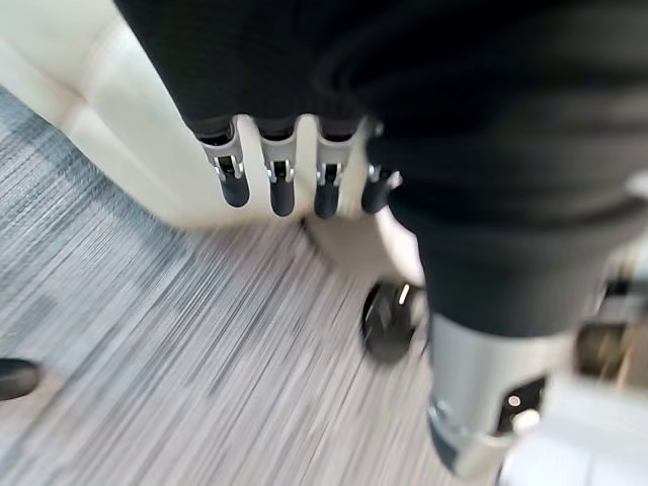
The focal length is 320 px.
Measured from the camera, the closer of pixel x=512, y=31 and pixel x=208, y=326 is pixel x=512, y=31.
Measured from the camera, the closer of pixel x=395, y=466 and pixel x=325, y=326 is pixel x=325, y=326.
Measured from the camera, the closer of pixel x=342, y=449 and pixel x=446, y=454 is pixel x=446, y=454.
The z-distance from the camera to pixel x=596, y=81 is 45 millimetres.
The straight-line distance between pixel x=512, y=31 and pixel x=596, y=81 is 14 millimetres.
